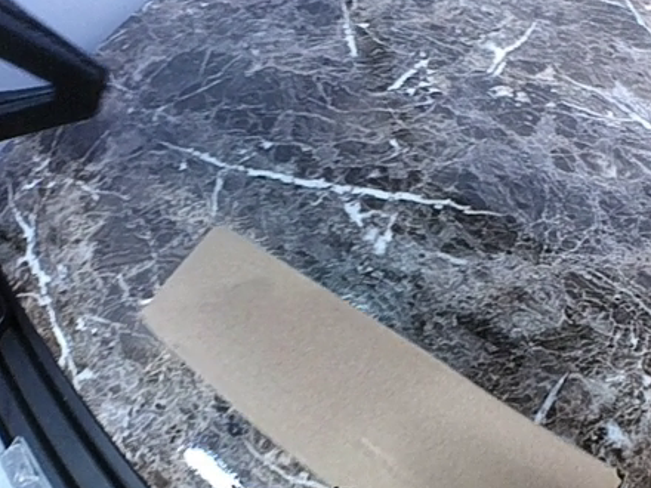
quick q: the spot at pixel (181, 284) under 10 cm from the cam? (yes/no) no
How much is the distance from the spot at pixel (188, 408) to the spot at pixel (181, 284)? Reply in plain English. I'd say 11.0 cm.
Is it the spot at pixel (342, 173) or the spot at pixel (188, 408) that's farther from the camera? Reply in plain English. The spot at pixel (342, 173), I'd say.
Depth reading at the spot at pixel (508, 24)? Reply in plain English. Depth: 34.8 cm.
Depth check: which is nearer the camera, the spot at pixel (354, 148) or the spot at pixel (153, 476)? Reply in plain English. The spot at pixel (153, 476) sits closer.
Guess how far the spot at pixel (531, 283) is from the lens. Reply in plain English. Looks like 24.6 cm.
